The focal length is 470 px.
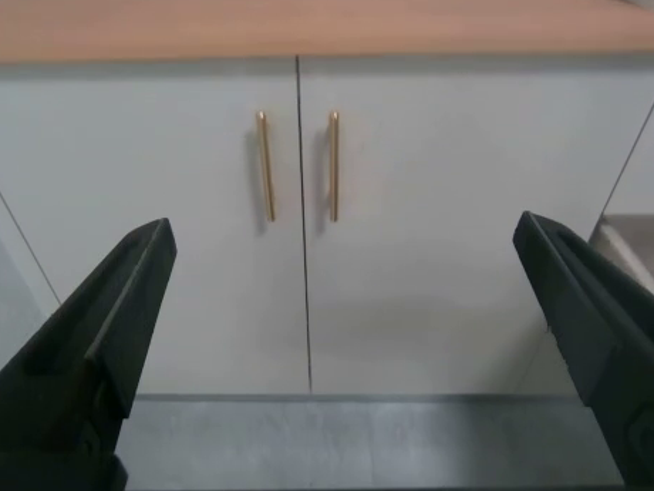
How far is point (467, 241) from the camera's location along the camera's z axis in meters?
0.67

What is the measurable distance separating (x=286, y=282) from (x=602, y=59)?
0.49 m

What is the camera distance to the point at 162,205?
2.002 feet

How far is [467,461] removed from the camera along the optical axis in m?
0.95

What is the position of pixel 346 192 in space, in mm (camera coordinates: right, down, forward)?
(25, -69, 607)

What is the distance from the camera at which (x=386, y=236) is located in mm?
661

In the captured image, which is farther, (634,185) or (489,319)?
(489,319)

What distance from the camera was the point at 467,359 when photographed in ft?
2.87

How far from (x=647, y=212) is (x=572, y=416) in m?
0.58

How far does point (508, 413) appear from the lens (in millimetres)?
1033

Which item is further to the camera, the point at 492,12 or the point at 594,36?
the point at 492,12

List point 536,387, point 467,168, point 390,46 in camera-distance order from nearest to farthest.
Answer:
point 390,46 < point 467,168 < point 536,387

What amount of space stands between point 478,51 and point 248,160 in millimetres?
286

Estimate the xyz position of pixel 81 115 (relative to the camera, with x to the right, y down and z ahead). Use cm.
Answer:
(-28.3, -15.0, 51.9)

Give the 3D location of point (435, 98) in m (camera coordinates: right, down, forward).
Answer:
(0.122, -0.165, 0.522)

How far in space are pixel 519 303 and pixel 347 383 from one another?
36.5cm

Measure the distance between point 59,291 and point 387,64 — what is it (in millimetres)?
598

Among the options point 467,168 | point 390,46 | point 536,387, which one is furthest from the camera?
point 536,387

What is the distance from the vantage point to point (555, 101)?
0.53 meters

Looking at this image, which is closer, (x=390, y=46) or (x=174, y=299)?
(x=390, y=46)

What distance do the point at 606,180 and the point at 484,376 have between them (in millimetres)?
466

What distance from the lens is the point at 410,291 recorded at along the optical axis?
2.425 ft

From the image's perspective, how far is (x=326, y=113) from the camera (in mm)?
530
